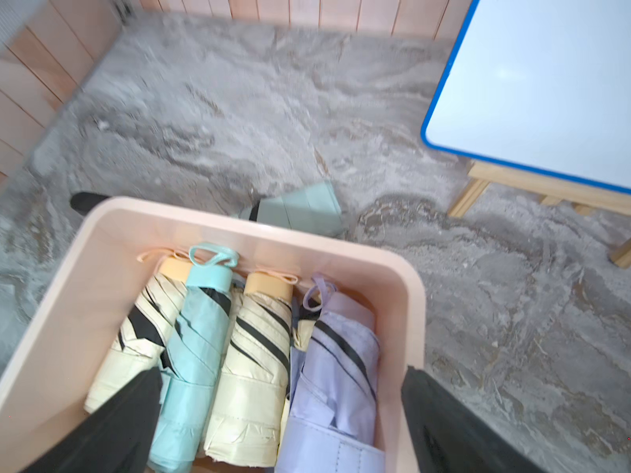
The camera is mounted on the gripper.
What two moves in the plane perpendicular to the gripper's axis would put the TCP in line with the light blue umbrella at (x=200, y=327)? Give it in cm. Left: 7.9 cm / down: 9.4 cm
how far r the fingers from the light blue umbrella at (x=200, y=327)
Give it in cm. 17.1 cm
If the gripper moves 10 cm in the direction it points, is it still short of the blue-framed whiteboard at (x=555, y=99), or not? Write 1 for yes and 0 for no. 1
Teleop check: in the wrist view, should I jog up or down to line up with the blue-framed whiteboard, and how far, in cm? Up: 8.2 cm
